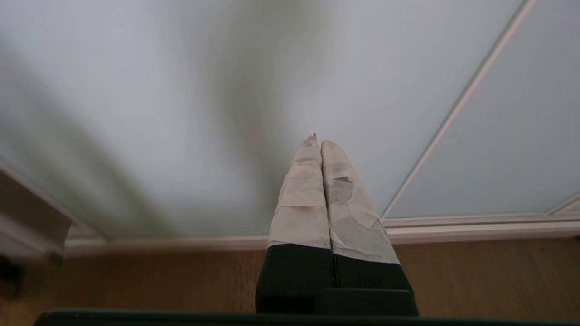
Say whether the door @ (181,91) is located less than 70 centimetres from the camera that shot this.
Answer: yes
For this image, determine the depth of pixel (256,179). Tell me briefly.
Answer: Estimated at 63.7 centimetres.
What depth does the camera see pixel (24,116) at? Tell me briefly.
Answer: Maybe 46.8 centimetres.
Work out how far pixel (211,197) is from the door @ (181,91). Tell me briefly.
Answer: My estimate is 31.3 centimetres.
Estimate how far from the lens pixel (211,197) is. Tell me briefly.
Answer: Roughly 69.1 centimetres.
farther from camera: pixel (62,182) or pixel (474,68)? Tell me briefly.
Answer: I think pixel (62,182).
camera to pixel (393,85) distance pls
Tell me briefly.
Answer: 45.2 centimetres or so.
